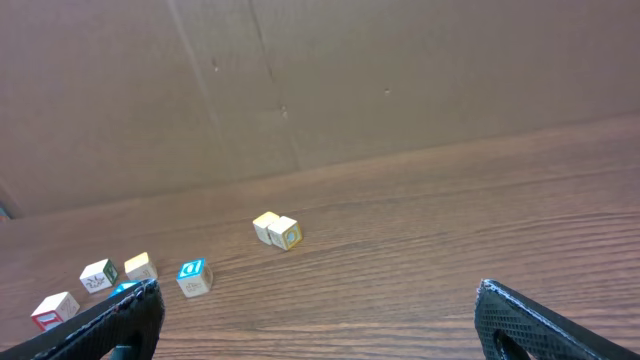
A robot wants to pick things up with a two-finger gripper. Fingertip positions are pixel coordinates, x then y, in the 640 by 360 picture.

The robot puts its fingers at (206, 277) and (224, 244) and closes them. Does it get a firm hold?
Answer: No

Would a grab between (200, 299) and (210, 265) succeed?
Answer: Yes

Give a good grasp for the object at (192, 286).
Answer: [[167, 301], [227, 267]]

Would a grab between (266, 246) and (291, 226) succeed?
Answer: Yes

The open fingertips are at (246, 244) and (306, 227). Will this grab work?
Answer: Yes

